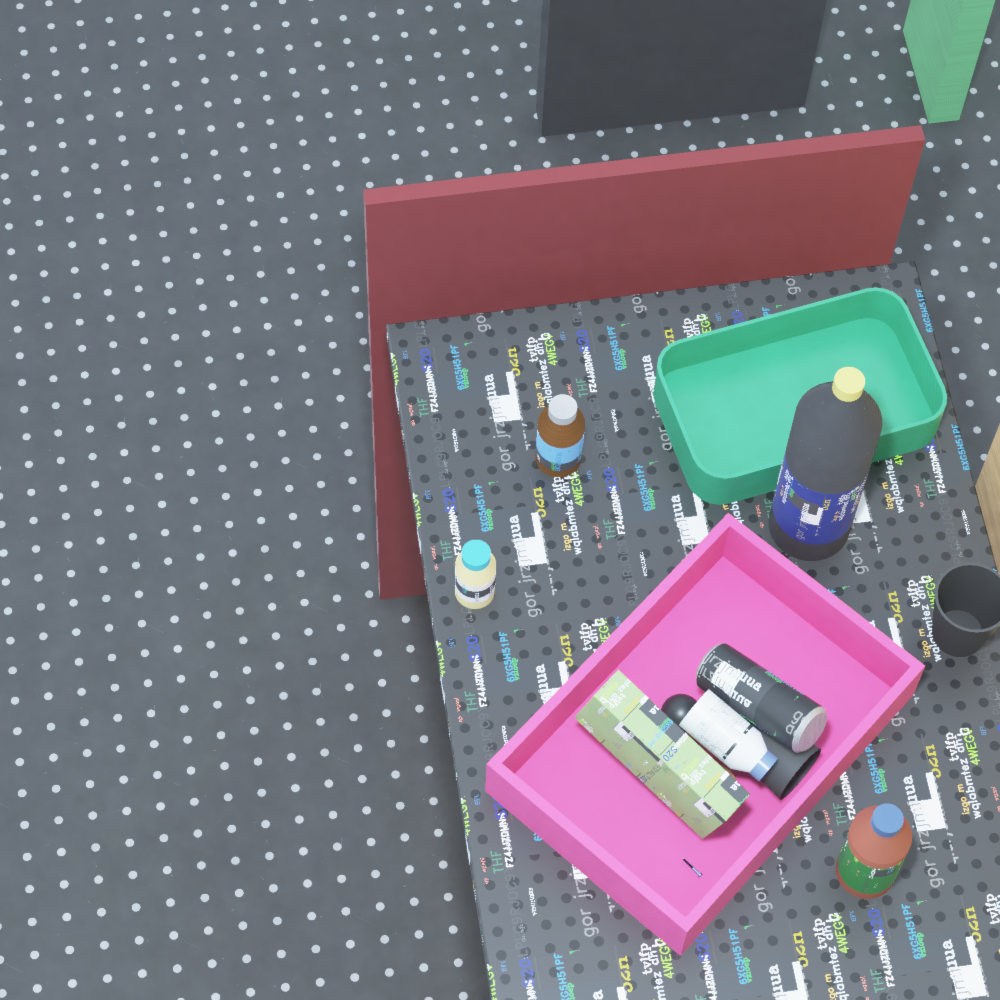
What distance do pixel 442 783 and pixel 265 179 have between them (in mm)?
1037

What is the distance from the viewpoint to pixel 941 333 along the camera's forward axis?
4.02 meters

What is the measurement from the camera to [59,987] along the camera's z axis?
11.554ft

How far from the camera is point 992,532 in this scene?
3.54 meters

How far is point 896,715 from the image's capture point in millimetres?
2764

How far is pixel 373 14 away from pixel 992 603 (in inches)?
74.19

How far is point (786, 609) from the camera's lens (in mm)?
2814

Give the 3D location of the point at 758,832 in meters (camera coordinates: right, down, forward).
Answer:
(0.262, 0.338, 2.698)

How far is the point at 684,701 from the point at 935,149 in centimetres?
171.7

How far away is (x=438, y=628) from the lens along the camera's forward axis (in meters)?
2.80

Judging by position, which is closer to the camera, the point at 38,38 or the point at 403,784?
the point at 403,784

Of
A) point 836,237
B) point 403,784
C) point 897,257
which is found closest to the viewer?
point 836,237

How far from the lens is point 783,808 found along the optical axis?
2.63m

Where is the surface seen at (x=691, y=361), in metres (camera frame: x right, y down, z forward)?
(0.212, -0.153, 2.941)

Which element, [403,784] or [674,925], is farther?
[403,784]

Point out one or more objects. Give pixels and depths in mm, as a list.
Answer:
- bin (764,377): 2944 mm
- cup (966,608): 2812 mm

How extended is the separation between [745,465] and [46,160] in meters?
1.65

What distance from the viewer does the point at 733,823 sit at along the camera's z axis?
8.865 feet
